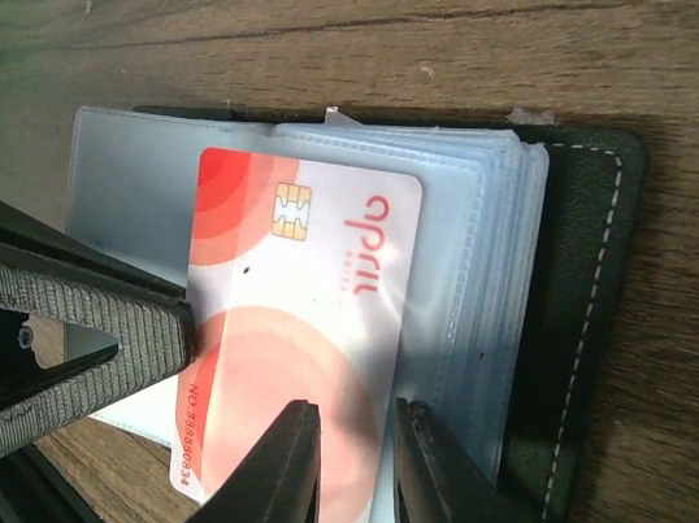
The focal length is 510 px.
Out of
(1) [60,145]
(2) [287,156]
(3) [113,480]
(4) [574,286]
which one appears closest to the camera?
(4) [574,286]

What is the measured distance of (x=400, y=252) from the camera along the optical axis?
0.092 m

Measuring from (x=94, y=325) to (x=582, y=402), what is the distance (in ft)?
0.316

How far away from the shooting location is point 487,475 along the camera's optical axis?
8.7 centimetres

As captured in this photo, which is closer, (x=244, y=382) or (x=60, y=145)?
(x=244, y=382)

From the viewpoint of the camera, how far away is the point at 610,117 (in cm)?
8.2

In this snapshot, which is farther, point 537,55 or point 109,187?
point 109,187

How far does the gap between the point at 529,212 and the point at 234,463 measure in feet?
0.286

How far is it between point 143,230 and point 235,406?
0.191 ft

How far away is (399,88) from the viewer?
0.108 metres

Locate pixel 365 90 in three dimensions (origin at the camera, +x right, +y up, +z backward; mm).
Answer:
(4, 39, -113)

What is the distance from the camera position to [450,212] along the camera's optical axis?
0.086 meters

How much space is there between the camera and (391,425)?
0.315 feet

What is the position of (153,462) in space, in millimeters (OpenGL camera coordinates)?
(-66, -68, -172)

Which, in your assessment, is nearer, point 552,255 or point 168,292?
point 552,255

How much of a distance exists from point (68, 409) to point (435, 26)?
113 millimetres

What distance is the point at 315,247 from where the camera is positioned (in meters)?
0.102

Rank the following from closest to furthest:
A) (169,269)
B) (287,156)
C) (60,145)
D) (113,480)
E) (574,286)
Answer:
(574,286) < (287,156) < (169,269) < (113,480) < (60,145)

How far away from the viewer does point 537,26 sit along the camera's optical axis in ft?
0.293

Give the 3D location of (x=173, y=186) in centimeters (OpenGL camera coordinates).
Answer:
(-4.8, 2.1, -13.8)

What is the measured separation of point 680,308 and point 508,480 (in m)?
0.040

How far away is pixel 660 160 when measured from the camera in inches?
3.07
